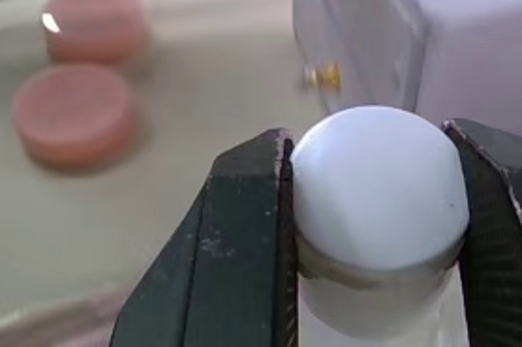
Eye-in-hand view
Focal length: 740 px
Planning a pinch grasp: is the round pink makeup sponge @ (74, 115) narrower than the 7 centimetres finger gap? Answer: yes
